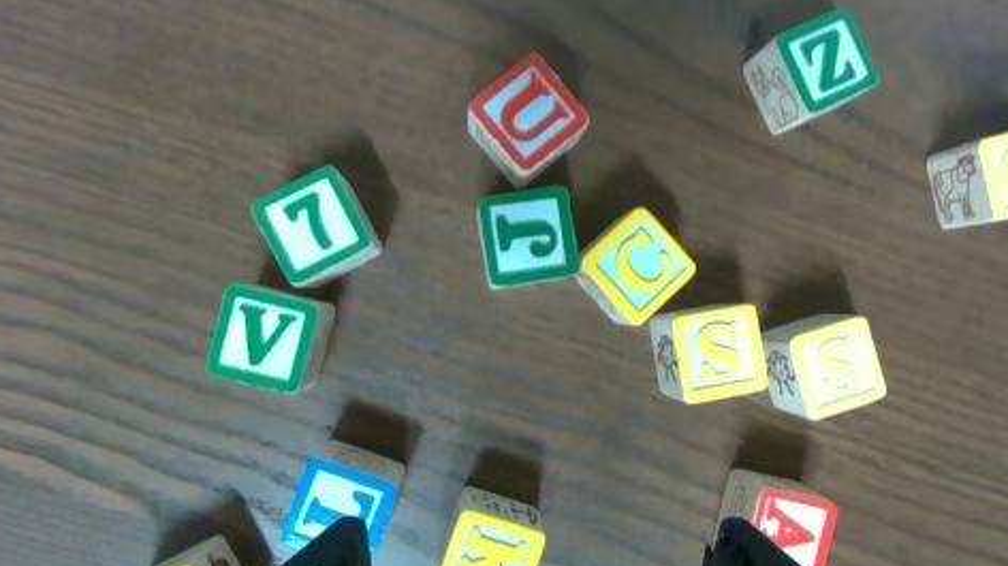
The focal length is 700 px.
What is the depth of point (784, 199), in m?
0.270
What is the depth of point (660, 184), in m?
0.265
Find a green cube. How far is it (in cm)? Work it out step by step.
Position in the image: (526, 229)
Edge pixels: (483, 244), (574, 230)
Size in the image = sqrt((574 - 483)^2 + (244 - 230)^2) = 92 px
Physical size: about 3.0 cm
Depth = focal length * physical size / size in the image = 700 * 3.0 / 92 = 22.8 cm
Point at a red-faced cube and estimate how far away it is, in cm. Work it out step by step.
Position in the image: (526, 118)
Edge pixels: (496, 83), (555, 156)
Size in the image = sqrt((555 - 496)^2 + (156 - 83)^2) = 94 px
Physical size: about 3.1 cm
Depth = focal length * physical size / size in the image = 700 * 3.1 / 94 = 23.1 cm
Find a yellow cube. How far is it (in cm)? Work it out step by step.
Position in the image: (707, 340)
Edge pixels: (701, 308), (716, 401)
Size in the image = sqrt((716 - 701)^2 + (401 - 308)^2) = 94 px
Physical size: about 3.2 cm
Depth = focal length * physical size / size in the image = 700 * 3.2 / 94 = 23.8 cm
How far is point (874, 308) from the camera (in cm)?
27.4
